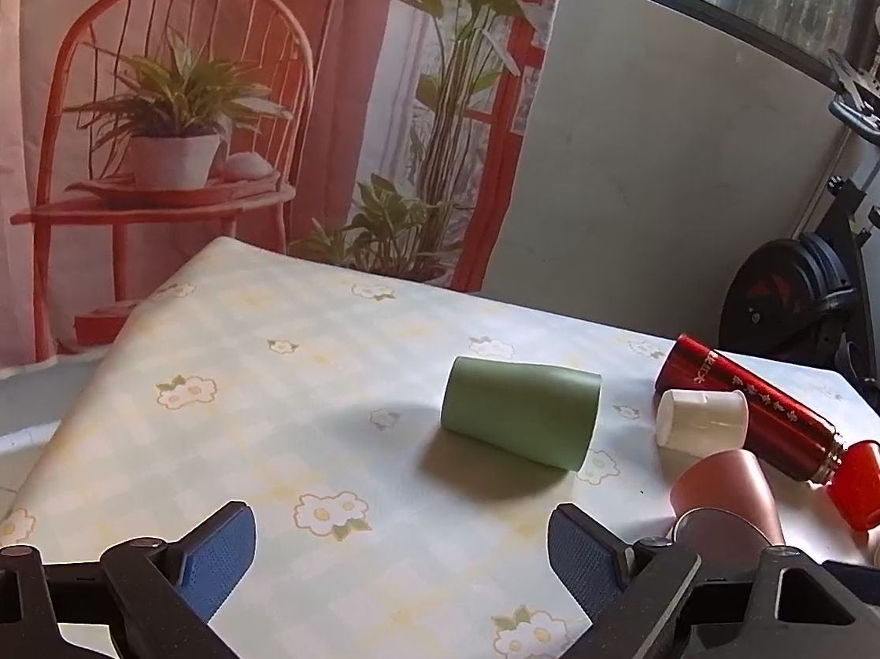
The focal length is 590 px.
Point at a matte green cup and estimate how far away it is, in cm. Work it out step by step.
Position in the image: (538, 411)
Edge pixels: (445, 390), (594, 425)
Span in the image = √((594 − 445)² + (425 − 390)²) = 153 px
Physical span ≈ 10.2 cm
Depth = focal length × physical span ÷ span in the image = 590 × 10.2 ÷ 153 = 39.3 cm
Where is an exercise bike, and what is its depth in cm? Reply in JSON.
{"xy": [796, 301], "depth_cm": 118.9}
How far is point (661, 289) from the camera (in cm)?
158.0
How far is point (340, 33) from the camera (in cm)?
80.0
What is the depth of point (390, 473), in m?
0.38
